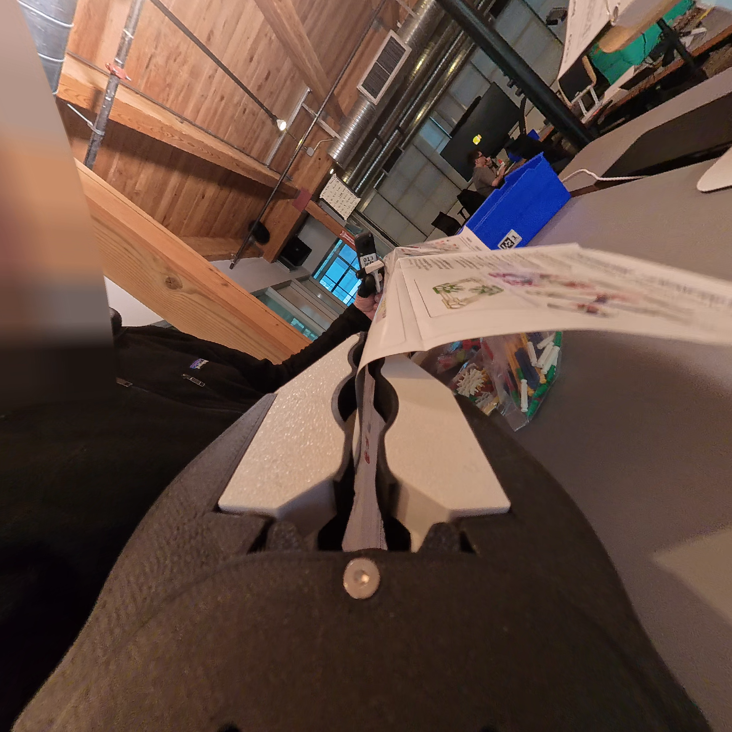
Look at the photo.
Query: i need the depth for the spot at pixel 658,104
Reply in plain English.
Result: That's 1.89 meters.
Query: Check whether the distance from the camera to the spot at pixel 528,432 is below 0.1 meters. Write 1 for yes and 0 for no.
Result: 0
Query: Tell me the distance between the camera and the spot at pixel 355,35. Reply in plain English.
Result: Somewhere near 4.08 meters.
